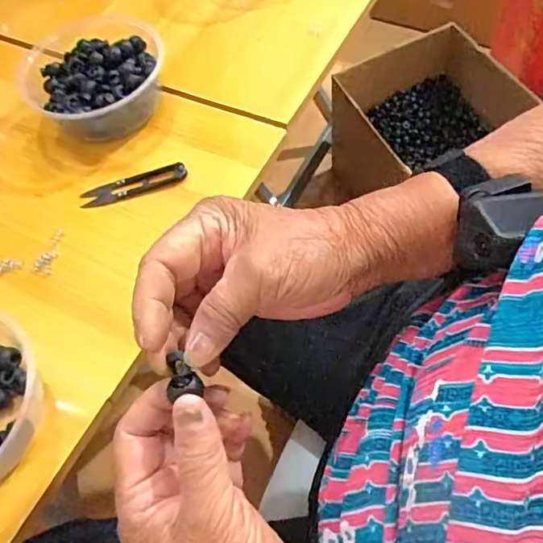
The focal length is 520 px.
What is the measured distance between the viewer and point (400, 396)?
10.75 inches

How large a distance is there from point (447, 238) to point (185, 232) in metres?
0.137

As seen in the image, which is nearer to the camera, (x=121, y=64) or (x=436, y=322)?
(x=436, y=322)

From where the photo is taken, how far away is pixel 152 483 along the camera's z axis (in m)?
0.251

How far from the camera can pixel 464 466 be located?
7.81 inches

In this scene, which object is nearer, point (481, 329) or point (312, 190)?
point (481, 329)

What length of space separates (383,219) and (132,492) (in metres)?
0.182

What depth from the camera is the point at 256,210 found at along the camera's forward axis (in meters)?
0.263

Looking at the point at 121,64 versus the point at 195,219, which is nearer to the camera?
the point at 195,219

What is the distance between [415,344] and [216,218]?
131mm

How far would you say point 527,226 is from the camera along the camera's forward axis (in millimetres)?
240

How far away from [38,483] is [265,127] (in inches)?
14.37

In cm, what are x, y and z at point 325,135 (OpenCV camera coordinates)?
(11.4, -28.4, 108.9)

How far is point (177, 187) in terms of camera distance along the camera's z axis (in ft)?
1.607

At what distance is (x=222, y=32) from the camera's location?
603 mm

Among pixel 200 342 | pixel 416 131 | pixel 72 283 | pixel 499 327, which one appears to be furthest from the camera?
pixel 416 131

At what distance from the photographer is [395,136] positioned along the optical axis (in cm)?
97.5

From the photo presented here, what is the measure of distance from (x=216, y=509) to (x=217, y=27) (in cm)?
54.0

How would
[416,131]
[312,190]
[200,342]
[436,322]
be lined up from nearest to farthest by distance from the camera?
1. [200,342]
2. [436,322]
3. [416,131]
4. [312,190]

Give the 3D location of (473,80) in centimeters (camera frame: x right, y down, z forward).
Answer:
(36.8, -34.9, 95.1)

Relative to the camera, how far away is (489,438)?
197 millimetres

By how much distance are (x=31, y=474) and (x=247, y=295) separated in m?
0.247

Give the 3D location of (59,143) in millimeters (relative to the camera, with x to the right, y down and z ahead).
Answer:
(-216, -131, 530)
